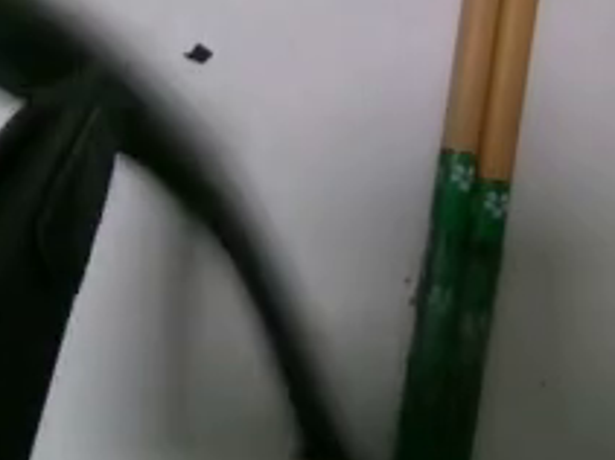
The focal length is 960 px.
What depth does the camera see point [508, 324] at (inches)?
Roughly 6.8 inches from the viewpoint.
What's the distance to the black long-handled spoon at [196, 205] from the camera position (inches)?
6.8 inches, roughly.
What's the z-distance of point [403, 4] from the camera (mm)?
About 167 millimeters from the camera.
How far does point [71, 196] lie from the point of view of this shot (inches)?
4.3 inches, roughly.
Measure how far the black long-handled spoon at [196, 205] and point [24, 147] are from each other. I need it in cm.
That's roughly 6.6 centimeters.
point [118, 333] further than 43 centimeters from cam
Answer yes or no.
no
